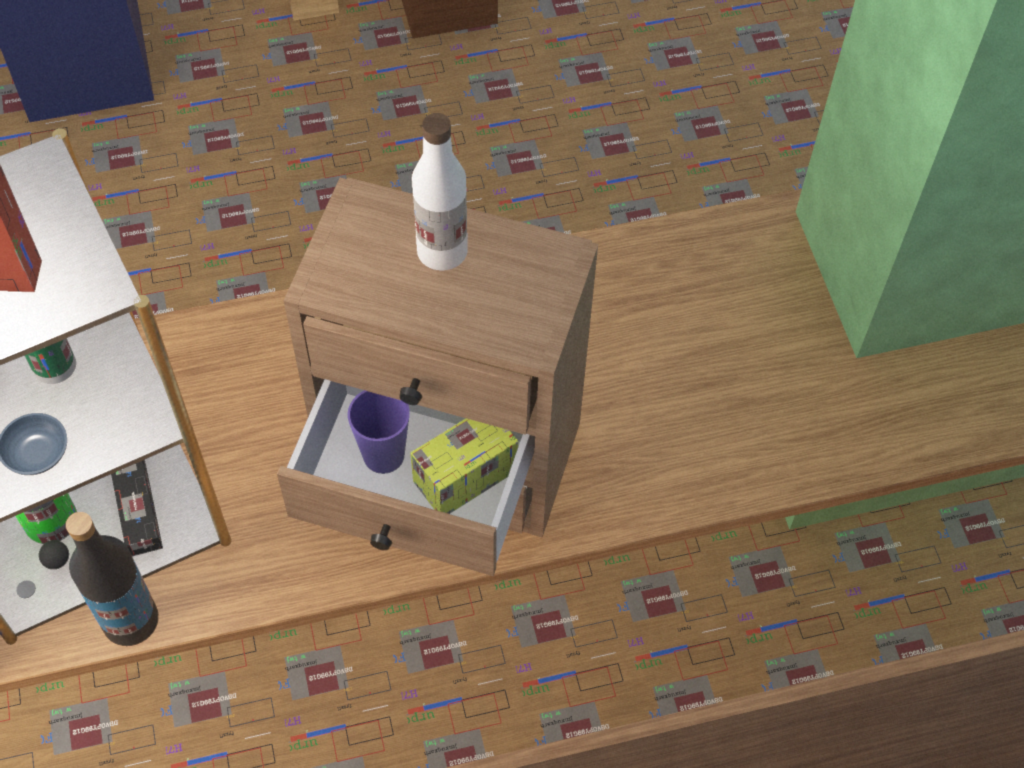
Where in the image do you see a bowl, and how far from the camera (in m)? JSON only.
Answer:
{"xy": [32, 444], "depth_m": 1.869}

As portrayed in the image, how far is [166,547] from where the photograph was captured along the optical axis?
6.986 ft

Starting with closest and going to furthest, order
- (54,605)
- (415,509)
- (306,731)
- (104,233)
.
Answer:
(104,233) → (415,509) → (54,605) → (306,731)

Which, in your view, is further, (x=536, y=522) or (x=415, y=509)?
(x=536, y=522)

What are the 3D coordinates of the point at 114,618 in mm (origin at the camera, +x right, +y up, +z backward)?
(-505, -298, -1984)

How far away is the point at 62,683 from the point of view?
2.667 metres

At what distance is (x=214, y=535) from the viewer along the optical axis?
7.019 feet

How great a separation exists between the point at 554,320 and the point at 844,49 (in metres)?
0.630

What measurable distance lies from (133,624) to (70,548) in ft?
0.588

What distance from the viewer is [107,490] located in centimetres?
217.2

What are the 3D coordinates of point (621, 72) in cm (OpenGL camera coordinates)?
(23.7, 67.3, -337.2)

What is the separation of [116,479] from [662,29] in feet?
5.935

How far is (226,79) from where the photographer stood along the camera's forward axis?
3.348 metres

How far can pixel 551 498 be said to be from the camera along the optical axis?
6.990 feet

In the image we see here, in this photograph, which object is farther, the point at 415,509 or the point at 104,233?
the point at 415,509

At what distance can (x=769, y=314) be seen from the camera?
234.4 cm

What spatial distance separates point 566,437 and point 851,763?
0.664m

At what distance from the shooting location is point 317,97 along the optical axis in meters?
3.326
